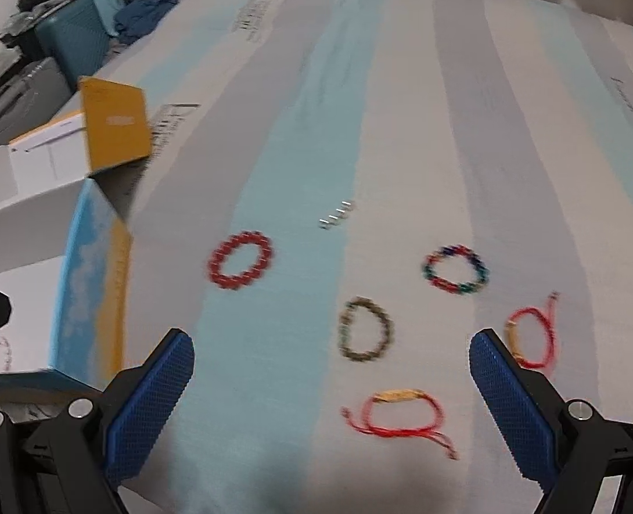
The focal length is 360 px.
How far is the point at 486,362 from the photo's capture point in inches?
3.86

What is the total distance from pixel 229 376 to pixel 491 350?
0.293m

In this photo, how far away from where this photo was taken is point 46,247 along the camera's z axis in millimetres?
422

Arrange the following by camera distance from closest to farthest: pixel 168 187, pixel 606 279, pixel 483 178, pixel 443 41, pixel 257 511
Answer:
pixel 257 511, pixel 606 279, pixel 483 178, pixel 168 187, pixel 443 41

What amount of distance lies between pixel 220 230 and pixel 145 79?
614 millimetres

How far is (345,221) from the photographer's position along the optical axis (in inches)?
16.67

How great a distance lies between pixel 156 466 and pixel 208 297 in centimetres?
19.8

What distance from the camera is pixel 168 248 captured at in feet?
1.414

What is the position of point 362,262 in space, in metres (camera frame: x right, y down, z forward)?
(0.050, 0.006, 0.389)

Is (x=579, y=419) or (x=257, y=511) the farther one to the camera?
(x=257, y=511)

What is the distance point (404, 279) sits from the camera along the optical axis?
371 mm

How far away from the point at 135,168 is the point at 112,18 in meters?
0.885

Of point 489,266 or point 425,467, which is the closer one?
point 425,467

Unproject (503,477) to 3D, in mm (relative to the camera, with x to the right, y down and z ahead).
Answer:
(166, 205, 249)

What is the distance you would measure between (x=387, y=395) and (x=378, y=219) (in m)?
0.205

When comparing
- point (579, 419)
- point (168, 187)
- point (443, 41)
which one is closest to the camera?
point (579, 419)

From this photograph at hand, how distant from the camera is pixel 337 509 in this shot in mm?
258

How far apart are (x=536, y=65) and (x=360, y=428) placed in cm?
81.2

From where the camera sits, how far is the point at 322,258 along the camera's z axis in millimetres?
397

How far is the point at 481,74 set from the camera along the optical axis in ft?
1.976

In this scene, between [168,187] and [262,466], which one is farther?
[168,187]

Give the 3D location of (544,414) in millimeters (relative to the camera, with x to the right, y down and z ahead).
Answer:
(52, 38, 65)

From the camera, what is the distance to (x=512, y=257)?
14.47 inches
